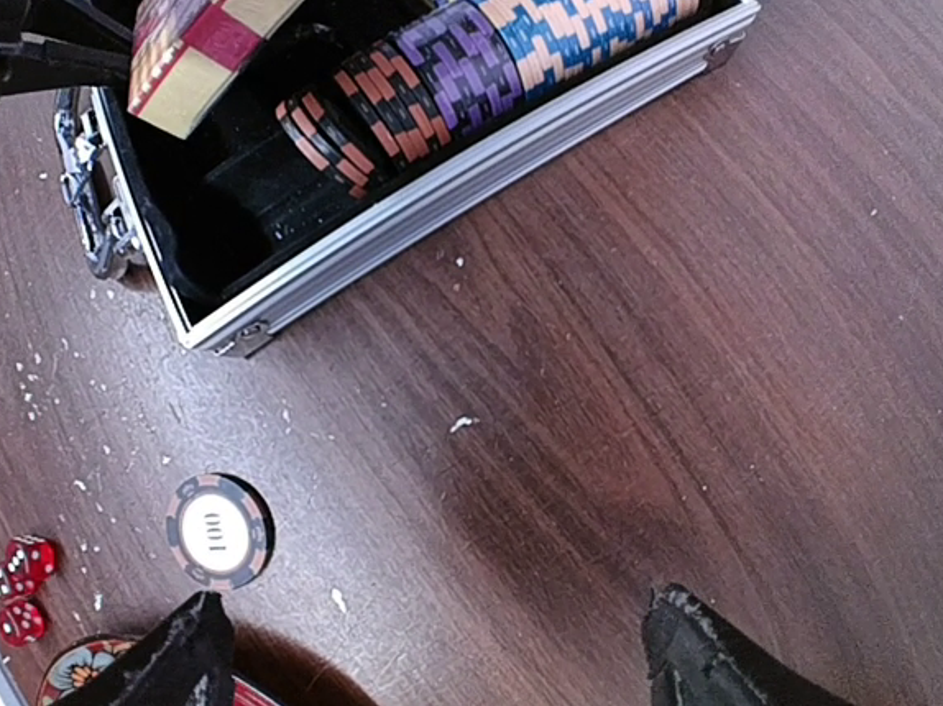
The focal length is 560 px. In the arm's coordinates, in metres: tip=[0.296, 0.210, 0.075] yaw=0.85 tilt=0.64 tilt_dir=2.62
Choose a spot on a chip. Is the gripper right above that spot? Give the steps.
Chip: at (219, 521)
Where the gripper would land: (471, 557)
Gap right in the image ≈ -0.082 m
Gap up in the image ≈ 0.008 m
Image right, in the arm's axes = (cos(yaw), sin(yaw)) = (cos(0.85), sin(0.85)) = (0.660, 0.751)
Image up, in the arm's axes = (-sin(yaw), cos(yaw)) = (-0.751, 0.660)
Move = gap right × image right + gap up × image up = -0.082 × (0.660, 0.751) + 0.008 × (-0.751, 0.660) = (-0.060, -0.056) m
Target = tip + move = (0.296, 0.210) + (-0.060, -0.056) = (0.236, 0.154) m
Length of the move = √((-0.060)² + (-0.056)²) = 0.082 m
Lined up (within 0.02 m)? 0.082 ≥ 0.02, so no
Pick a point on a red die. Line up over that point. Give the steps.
Red die: at (22, 623)
Where the gripper would land: (471, 557)
Gap right in the image ≈ -0.183 m
Gap up in the image ≈ -0.048 m
Image right, in the arm's axes = (cos(yaw), sin(yaw)) = (cos(0.85), sin(0.85)) = (0.660, 0.751)
Image up, in the arm's axes = (-sin(yaw), cos(yaw)) = (-0.751, 0.660)
Move = gap right × image right + gap up × image up = -0.183 × (0.660, 0.751) + (-0.048) × (-0.751, 0.660) = (-0.085, -0.169) m
Target = tip + move = (0.296, 0.210) + (-0.085, -0.169) = (0.211, 0.041) m
Length of the move = √((-0.085)² + (-0.169)²) = 0.189 m
Lined up before the move (within 0.02 m)? 0.189 ≥ 0.02, so no
